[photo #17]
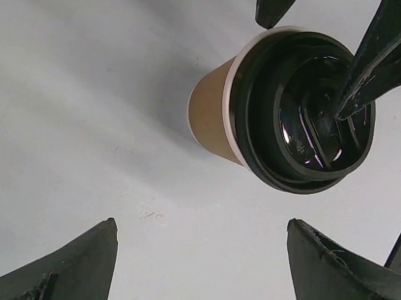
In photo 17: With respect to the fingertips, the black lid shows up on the right side of the frame.
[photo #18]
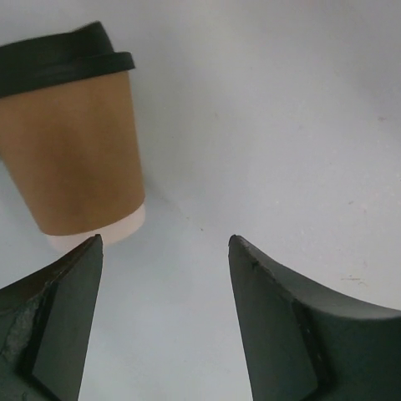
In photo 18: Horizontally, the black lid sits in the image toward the left.
